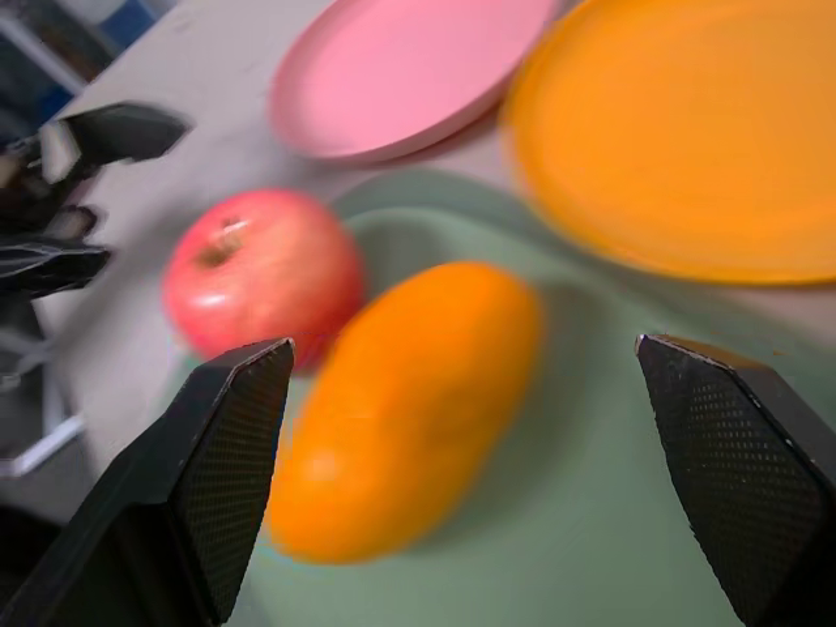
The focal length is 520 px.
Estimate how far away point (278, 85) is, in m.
0.349
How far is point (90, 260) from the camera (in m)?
0.194
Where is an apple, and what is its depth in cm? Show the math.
Location: (265, 268)
Edges: (168, 265), (361, 288)
Size in the image = sqrt((361 - 168)**2 + (288 - 265)**2) = 194 px
Physical size ~ 7.7 cm
Distance from the camera = focal length * physical size / size in the image = 520 * 7.7 / 194 = 20.6 cm
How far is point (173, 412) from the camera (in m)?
0.068
